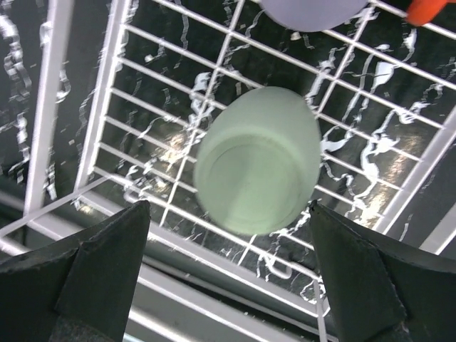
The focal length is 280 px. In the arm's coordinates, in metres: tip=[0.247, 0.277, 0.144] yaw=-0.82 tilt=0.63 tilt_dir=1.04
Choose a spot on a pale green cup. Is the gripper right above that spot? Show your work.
Pale green cup: at (257, 169)
Going straight down, the gripper lands at: (227, 210)
Gap right in the picture: about 0.015 m
Gap up in the picture: about 0.024 m
Picture right, in the arm's axes = (cos(yaw), sin(yaw)) = (cos(-0.82), sin(-0.82)) = (0.682, -0.731)
Picture up, in the arm's axes = (-sin(yaw), cos(yaw)) = (0.731, 0.682)
Move = gap right * picture right + gap up * picture up = 0.015 * (0.682, -0.731) + 0.024 * (0.731, 0.682) = (0.028, 0.005) m
Goal = tip + move = (0.247, 0.277) + (0.028, 0.005) = (0.275, 0.282) m
Distance to move = sqrt(0.028^2 + 0.005^2) = 0.028 m
Lined up (within 0.02 m)? 0.028 >= 0.02, so no
